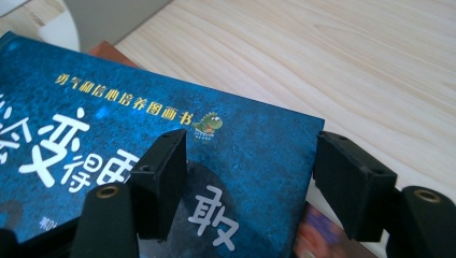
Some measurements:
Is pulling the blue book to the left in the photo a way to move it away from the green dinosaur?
yes
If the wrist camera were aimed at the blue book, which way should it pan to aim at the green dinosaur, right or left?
right
